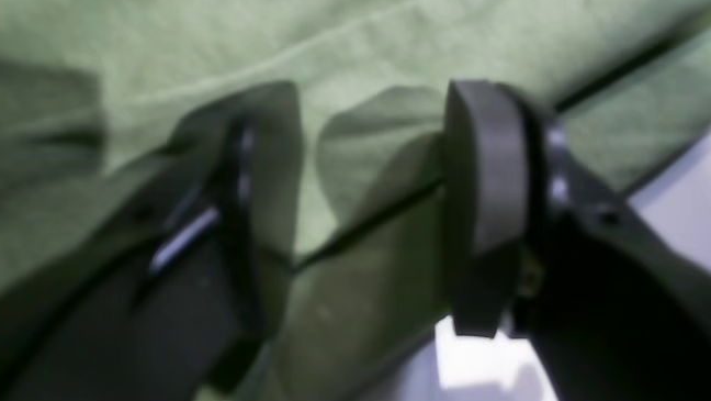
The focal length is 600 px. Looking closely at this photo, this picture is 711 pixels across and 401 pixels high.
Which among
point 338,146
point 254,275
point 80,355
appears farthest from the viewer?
point 338,146

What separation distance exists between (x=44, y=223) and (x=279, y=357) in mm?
50

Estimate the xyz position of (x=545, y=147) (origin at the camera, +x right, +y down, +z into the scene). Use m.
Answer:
(0.029, -0.008, 0.089)

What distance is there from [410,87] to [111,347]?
0.283 ft

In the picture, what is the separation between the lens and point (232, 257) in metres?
0.09

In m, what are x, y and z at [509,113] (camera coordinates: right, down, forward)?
(0.025, -0.014, 0.095)

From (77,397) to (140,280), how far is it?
0.01 metres

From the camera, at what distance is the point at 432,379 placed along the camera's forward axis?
0.13 meters

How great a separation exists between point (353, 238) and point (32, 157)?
63mm

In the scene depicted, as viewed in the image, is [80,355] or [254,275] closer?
[80,355]

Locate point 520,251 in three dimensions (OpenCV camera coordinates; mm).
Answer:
(25, 8, 89)

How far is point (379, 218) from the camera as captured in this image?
0.428 feet

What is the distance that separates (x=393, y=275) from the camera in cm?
12.8

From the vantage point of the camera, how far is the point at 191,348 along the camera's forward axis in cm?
8.8

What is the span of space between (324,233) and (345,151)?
1.8 centimetres

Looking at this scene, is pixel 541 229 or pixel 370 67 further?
pixel 370 67

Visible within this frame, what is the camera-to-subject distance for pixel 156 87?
120 mm

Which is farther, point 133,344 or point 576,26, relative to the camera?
point 576,26

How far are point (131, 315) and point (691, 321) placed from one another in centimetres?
6.4

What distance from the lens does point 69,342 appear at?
0.07m

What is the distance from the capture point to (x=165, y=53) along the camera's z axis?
0.12 metres

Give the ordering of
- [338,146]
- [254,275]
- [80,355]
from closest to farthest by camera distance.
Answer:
[80,355], [254,275], [338,146]

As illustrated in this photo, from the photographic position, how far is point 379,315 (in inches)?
4.96
